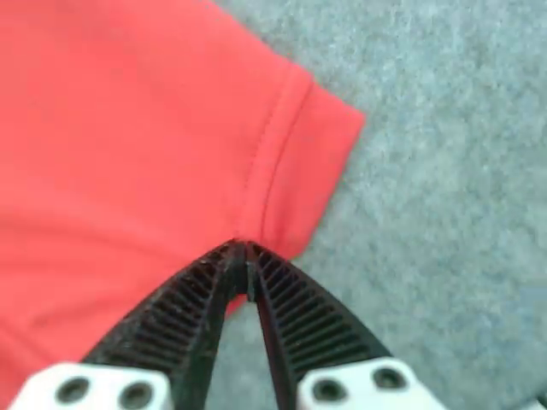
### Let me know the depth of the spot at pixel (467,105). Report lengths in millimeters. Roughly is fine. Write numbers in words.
one hundred thirty-seven millimetres

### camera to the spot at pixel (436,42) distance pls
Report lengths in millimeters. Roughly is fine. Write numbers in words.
one hundred thirty-one millimetres

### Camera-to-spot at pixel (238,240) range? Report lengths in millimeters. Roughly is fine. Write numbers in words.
one hundred thirty-two millimetres

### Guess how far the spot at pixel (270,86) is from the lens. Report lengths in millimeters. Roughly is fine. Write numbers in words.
one hundred twenty-seven millimetres

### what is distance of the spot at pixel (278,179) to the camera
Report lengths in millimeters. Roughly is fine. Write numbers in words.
one hundred thirty-one millimetres

